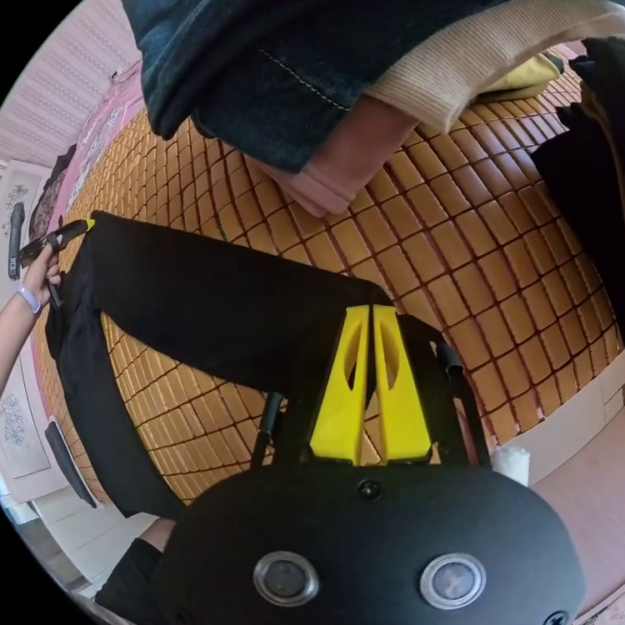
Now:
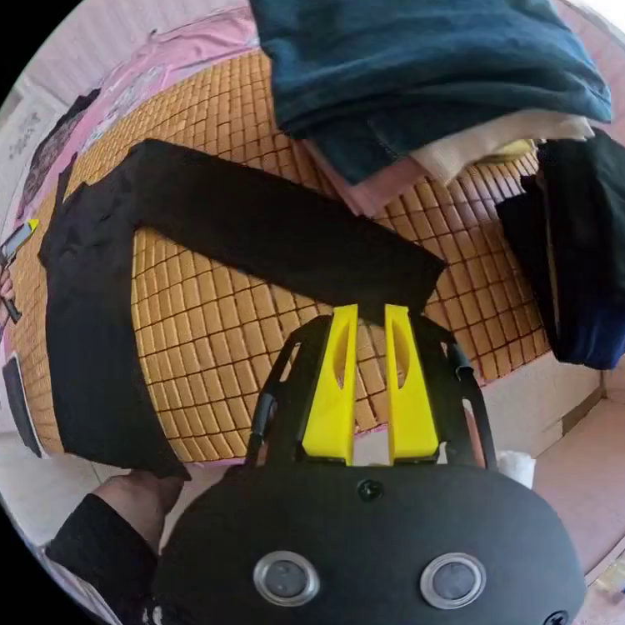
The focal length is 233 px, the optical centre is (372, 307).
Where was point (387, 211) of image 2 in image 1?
[371, 195]
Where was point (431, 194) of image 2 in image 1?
[433, 157]
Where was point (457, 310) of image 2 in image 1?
[500, 325]
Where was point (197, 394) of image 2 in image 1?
[198, 460]
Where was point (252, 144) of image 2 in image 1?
[197, 159]
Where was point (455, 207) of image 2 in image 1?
[473, 169]
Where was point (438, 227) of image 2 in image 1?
[453, 204]
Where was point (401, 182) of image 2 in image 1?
[374, 147]
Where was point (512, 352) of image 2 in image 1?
[579, 368]
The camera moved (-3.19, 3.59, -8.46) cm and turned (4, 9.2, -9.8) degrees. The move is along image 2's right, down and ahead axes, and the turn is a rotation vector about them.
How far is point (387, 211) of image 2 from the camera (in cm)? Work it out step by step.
Same point in image 1: (371, 195)
Lens distortion: too large to triangulate
Estimated depth ≈ 26.6 cm
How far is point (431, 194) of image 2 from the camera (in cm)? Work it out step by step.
Same point in image 1: (433, 157)
Lens distortion: too large to triangulate
Estimated depth ≈ 27.2 cm
